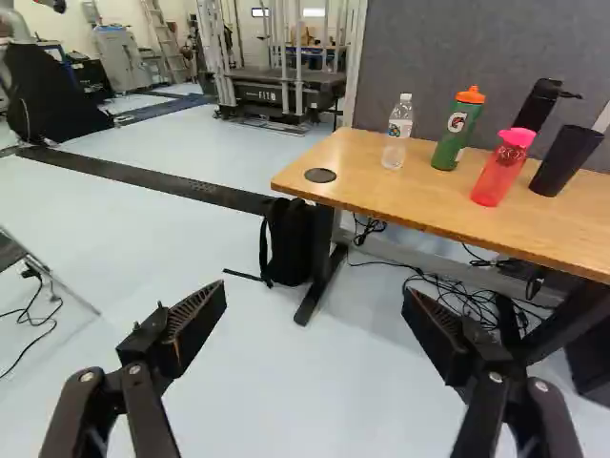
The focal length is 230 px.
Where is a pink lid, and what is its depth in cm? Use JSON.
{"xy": [518, 136], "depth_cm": 45.4}
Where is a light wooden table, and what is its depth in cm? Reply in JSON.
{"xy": [371, 153], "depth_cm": 79.8}
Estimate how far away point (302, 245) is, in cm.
104.6
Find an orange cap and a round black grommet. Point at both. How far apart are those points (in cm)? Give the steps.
Orange cap: pixel (470, 96), depth ≈ 57.3 cm
Round black grommet: pixel (320, 176), depth ≈ 64.2 cm
Offset across the image ≈ 42.5 cm
Depth offset = 64.2 − 57.3 = 6.9 cm
Distance = √(offset across the image² + depth offset²) = √(42.5² + 6.9²) = 43.1 cm
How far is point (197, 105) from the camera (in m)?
4.00
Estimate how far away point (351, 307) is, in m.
1.07
